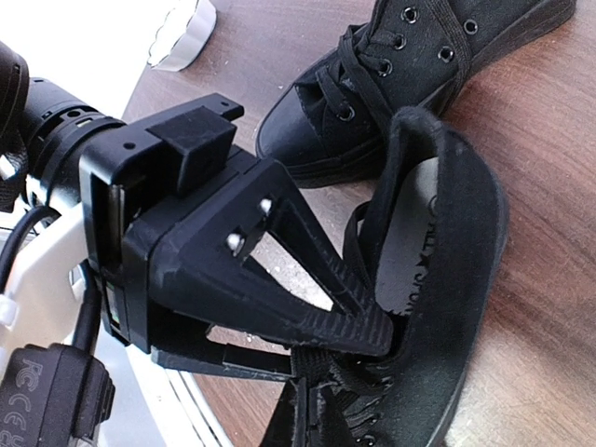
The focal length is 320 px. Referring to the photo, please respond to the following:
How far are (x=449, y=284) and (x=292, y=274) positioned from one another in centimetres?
13.6

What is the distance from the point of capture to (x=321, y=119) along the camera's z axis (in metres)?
0.17

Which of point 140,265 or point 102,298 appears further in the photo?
point 102,298

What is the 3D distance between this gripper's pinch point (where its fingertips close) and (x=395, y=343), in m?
0.04

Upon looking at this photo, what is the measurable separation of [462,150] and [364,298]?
0.06 m

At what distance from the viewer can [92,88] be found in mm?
564

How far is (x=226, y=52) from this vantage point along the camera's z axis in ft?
1.13

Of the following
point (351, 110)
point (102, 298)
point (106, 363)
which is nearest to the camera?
point (102, 298)

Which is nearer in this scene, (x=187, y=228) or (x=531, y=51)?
(x=187, y=228)

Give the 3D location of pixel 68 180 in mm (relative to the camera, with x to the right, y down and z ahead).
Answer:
(-85, -15, 92)

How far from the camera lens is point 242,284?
8.2cm

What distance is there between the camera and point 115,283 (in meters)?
0.09

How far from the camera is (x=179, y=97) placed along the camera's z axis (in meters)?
0.41

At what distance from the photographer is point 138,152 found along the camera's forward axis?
7.1 cm

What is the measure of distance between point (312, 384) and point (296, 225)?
0.06 metres

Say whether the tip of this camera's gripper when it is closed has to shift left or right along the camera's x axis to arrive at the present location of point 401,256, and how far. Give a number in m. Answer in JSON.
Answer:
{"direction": "right", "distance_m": 0.038}

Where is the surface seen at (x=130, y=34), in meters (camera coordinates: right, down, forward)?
(-0.381, -0.414, 0.544)

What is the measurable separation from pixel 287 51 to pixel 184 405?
0.38 meters

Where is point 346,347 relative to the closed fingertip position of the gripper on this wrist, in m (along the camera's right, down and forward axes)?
(0.013, -0.014, 0.004)

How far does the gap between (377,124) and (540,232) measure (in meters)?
0.10

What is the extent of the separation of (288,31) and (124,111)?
503mm

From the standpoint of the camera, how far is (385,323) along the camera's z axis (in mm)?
111

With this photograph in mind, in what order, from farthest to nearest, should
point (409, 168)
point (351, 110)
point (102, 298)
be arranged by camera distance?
point (351, 110) → point (409, 168) → point (102, 298)

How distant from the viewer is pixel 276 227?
117mm

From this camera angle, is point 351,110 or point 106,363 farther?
point 106,363

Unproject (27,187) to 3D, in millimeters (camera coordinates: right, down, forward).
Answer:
(-116, -14, 98)

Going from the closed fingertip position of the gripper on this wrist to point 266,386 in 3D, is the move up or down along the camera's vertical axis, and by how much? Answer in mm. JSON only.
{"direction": "down", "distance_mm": 77}
